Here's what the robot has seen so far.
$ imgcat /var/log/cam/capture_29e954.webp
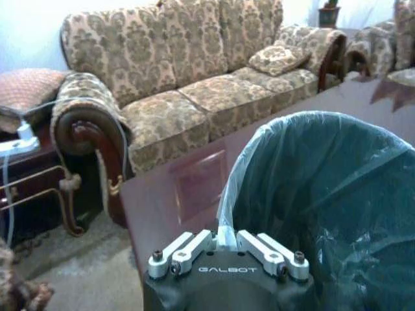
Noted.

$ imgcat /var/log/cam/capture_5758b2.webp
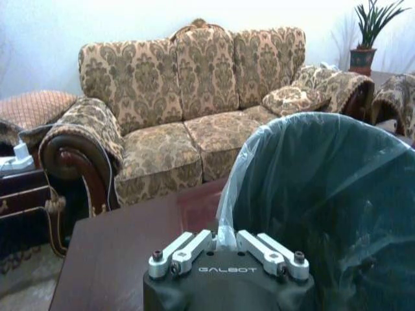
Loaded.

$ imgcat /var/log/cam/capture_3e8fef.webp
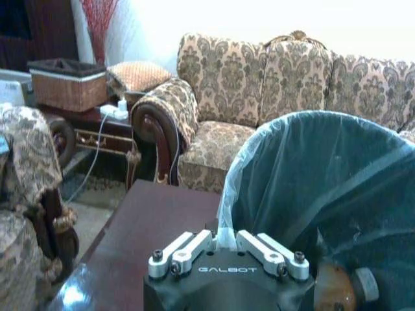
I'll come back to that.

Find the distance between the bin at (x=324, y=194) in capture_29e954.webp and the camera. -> approximately 0.30 m
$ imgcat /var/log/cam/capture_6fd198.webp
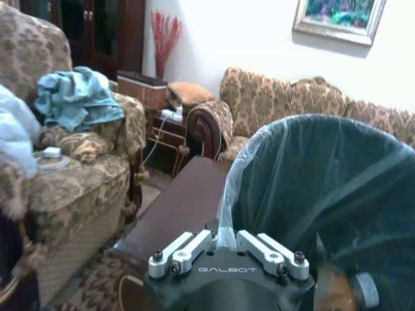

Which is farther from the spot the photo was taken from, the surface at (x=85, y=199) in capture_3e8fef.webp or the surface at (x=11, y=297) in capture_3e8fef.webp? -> the surface at (x=85, y=199) in capture_3e8fef.webp
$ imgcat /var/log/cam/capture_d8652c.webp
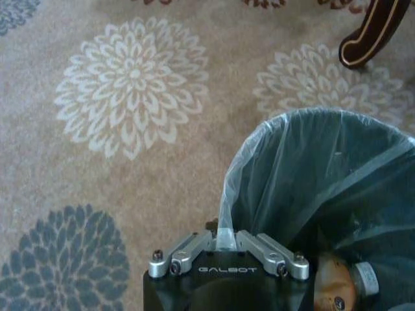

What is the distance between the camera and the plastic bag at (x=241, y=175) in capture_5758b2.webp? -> approximately 0.25 m
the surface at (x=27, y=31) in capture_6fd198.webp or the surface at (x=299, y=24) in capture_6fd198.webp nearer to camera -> the surface at (x=27, y=31) in capture_6fd198.webp
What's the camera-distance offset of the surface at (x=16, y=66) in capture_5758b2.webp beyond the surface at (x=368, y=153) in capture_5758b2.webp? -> approximately 1.41 m
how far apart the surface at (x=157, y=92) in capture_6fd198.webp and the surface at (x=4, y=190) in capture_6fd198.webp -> approximately 1.53 m
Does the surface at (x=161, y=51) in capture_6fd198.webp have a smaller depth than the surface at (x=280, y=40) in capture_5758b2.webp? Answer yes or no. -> no
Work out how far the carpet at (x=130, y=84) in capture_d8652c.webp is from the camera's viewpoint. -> approximately 0.59 m
